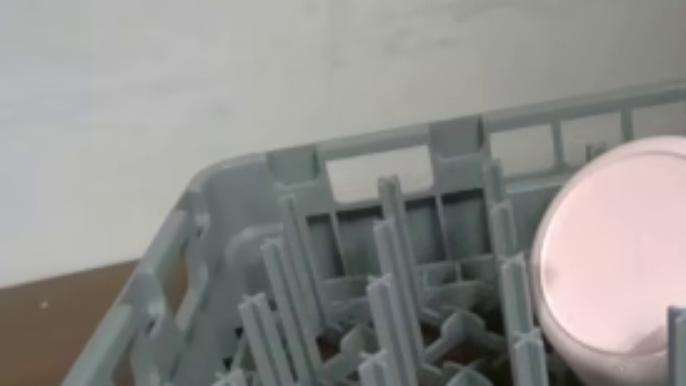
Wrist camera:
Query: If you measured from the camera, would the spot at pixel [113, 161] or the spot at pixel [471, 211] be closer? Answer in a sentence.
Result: Of the two, the spot at pixel [113, 161] and the spot at pixel [471, 211], the one nearest the camera is the spot at pixel [471, 211].
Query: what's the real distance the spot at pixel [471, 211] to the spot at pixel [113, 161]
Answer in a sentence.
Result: In the real scene, the spot at pixel [471, 211] and the spot at pixel [113, 161] are separated by 0.288 metres, point to point.
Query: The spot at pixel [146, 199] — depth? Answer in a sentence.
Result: Looking through the camera, the spot at pixel [146, 199] is about 0.637 metres away.
